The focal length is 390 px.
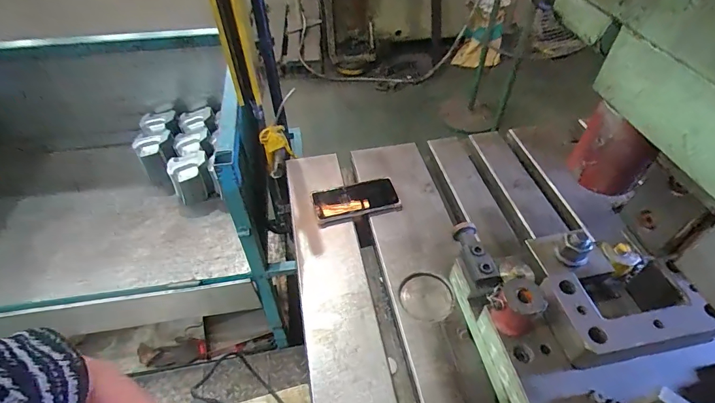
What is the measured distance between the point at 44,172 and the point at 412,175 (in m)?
1.24

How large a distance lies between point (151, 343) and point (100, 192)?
22.39 inches

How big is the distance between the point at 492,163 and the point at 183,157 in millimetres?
901

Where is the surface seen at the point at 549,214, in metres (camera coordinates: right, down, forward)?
(0.352, 0.023, 0.706)

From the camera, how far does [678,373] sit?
1.441ft

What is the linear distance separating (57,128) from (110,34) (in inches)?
15.85

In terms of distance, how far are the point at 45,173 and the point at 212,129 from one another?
0.55m

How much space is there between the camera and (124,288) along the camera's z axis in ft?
3.26

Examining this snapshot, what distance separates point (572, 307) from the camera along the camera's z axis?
1.501 ft

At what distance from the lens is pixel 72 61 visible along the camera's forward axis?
122.0 cm

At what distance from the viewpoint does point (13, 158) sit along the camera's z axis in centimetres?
125.0

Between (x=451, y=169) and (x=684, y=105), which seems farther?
(x=451, y=169)

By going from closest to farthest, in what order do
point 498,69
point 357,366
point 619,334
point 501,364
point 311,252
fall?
point 619,334 → point 501,364 → point 357,366 → point 311,252 → point 498,69

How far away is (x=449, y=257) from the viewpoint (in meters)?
0.66

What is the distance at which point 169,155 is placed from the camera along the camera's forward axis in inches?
47.30

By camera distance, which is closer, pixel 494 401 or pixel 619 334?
pixel 619 334

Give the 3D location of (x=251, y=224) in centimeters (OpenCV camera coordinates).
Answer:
(-24.6, 5.2, 89.3)

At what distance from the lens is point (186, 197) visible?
46.10 inches

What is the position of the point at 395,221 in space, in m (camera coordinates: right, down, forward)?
(0.070, 0.037, 0.708)

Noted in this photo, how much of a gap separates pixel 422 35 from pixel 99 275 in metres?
2.27

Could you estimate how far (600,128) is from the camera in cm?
26.7

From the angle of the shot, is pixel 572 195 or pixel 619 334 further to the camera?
pixel 572 195

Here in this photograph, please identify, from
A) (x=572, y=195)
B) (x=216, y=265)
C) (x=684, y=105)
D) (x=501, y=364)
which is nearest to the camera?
(x=684, y=105)
